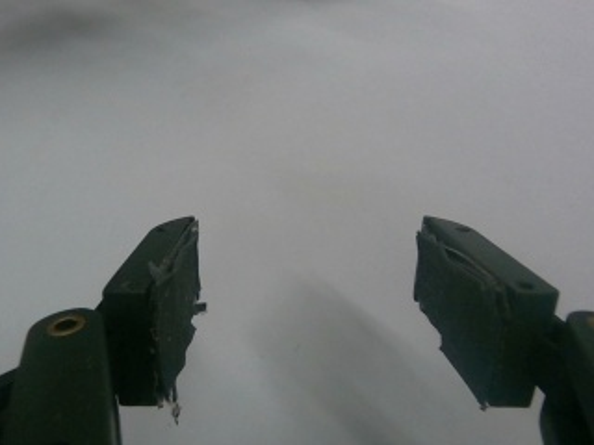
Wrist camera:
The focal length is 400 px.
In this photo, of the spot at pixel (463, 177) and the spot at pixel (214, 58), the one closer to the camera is the spot at pixel (463, 177).
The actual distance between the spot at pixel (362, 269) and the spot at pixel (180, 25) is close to 21.3 centimetres.
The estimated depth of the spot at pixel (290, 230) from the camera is 15.6 centimetres.
